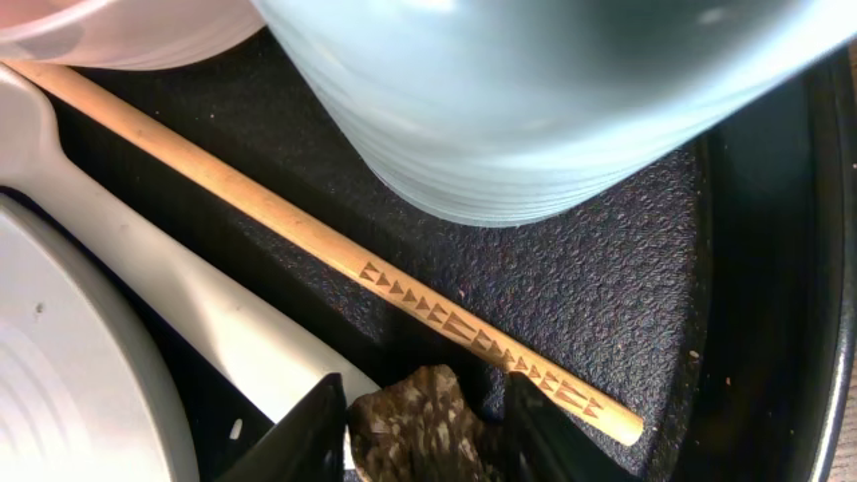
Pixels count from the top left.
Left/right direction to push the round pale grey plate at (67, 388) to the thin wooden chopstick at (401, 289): right.
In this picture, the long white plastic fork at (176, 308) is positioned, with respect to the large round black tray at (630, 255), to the left.
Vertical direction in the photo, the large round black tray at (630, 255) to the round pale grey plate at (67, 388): down.
